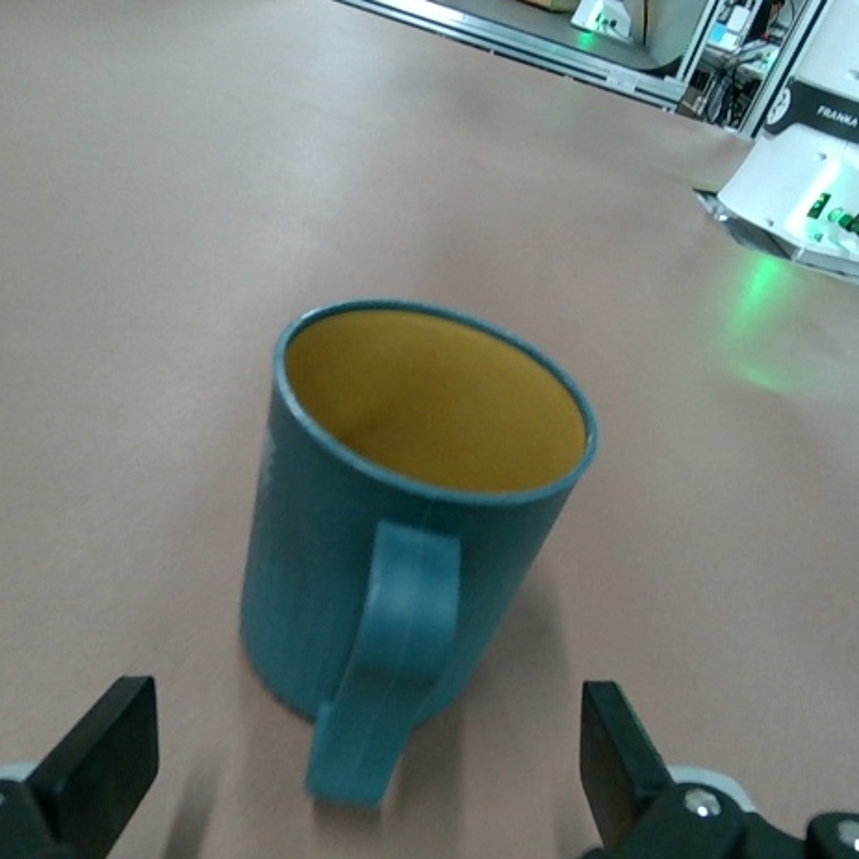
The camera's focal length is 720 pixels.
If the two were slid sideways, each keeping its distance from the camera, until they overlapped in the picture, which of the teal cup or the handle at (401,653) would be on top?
the handle
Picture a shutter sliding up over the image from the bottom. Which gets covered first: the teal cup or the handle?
the handle
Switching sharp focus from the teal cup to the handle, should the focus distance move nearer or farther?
nearer
